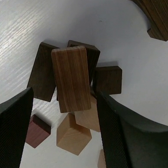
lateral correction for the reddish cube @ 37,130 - Left
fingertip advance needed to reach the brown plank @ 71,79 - 0.9 cm
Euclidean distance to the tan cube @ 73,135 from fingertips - 6.7 cm
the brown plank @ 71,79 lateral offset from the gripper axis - Right 0.7 cm
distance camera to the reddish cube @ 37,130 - 20.1 cm
